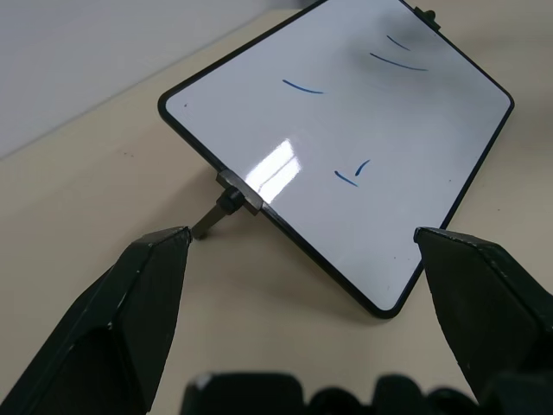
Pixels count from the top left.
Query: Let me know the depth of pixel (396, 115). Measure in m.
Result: 0.275
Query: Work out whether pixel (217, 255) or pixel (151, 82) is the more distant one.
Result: pixel (151, 82)
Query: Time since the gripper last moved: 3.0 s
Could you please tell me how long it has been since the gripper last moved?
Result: It has been 3.0 s since the gripper last moved.
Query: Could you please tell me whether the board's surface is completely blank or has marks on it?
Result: The board has a few marks on it.
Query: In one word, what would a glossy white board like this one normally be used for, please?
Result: Writing
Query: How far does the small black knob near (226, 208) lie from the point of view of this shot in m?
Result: 0.198
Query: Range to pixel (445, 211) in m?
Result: 0.249
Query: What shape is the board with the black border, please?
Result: The board is rectangular with rounded corners.
